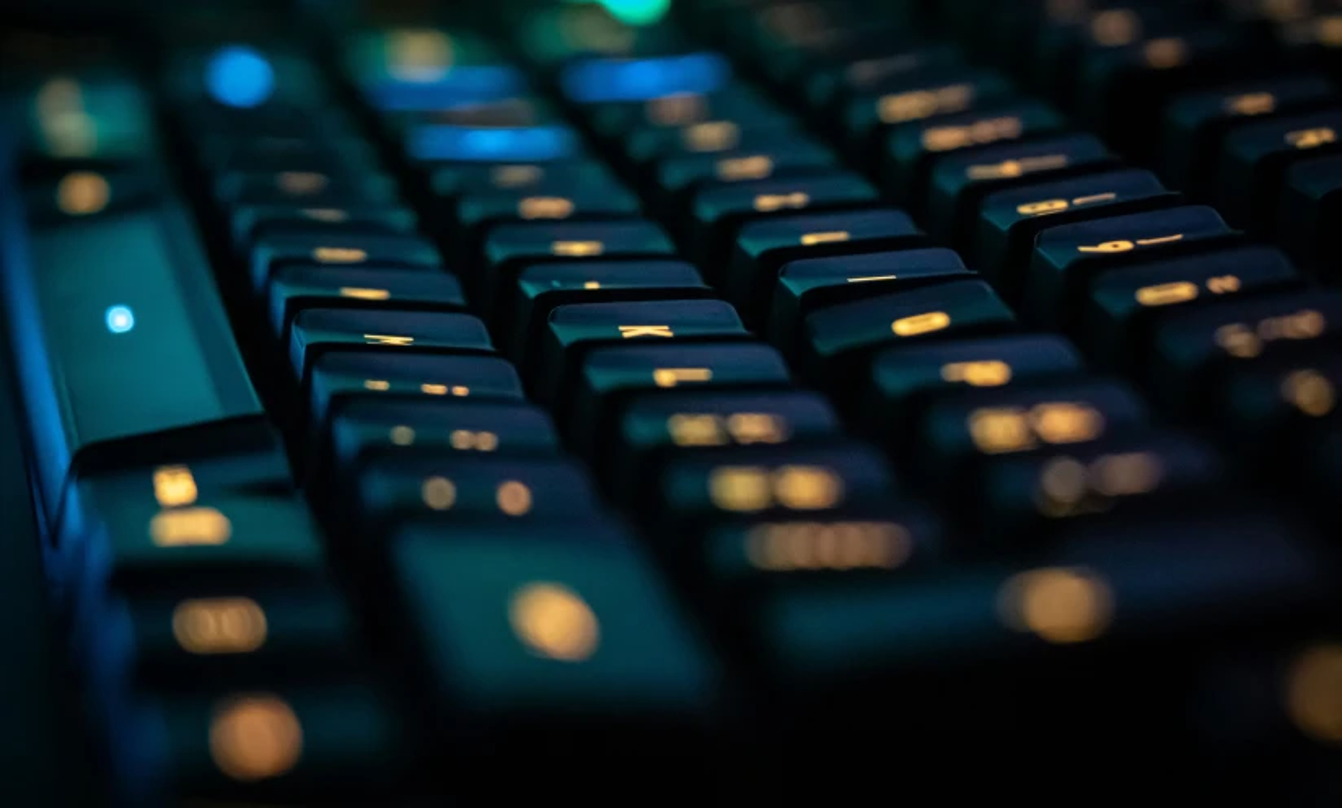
How far does the keyboard key at (554, 654) lie from the point of view of this shot?
A: 3 inches
B: 4 inches
B
What's the depth of point (976, 627) in this frame?
A: 4 inches
B: 9 inches
A
Distance from the black keycap at (1020, 619) to the keyboard key at (554, 654)?
A: 1 inch
B: 2 inches
C: 6 inches
D: 3 inches
A
i need the depth for point (1223, 637)
A: 4 inches
B: 8 inches
C: 1 inch
D: 2 inches
A
So how far away from us is the black keycap at (1020, 619) in this picture?
A: 4 inches
B: 8 inches
A
Range to point (896, 401)?
A: 9 inches
B: 1 inch
C: 3 inches
D: 5 inches
D
the camera and point (1017, 598) less than 9 inches apart?
A: No
B: Yes
B
What distance separates point (896, 401) from point (976, 627)? (Unit: inches)
1 inch
